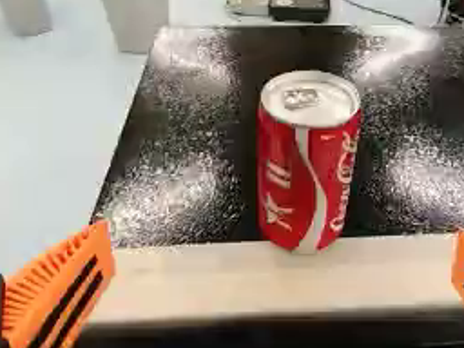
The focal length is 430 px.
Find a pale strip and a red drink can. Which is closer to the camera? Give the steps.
Pale strip: pixel (401, 272), depth ≈ 27.2 cm
Red drink can: pixel (325, 164), depth ≈ 23.7 cm
Depths: 23.7 < 27.2
Closer: red drink can
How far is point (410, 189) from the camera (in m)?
0.334
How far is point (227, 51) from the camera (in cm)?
50.9
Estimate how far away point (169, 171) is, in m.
0.358
